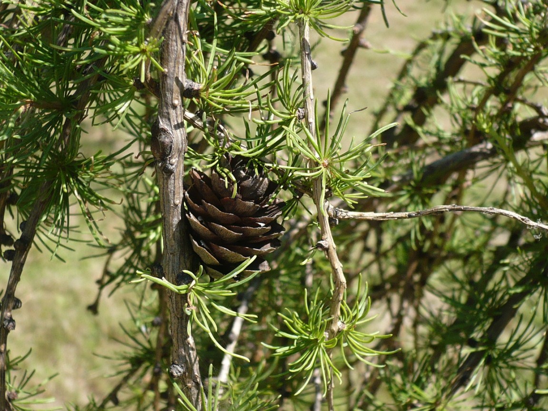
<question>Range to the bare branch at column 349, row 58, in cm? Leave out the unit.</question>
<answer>29.9</answer>
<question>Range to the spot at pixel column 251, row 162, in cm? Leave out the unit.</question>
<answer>19.0</answer>
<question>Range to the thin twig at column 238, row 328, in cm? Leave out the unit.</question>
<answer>23.5</answer>
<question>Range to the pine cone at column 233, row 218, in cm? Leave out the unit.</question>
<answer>18.5</answer>
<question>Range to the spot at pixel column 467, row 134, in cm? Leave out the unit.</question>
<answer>29.4</answer>
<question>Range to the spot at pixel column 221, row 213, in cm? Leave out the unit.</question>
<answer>18.3</answer>
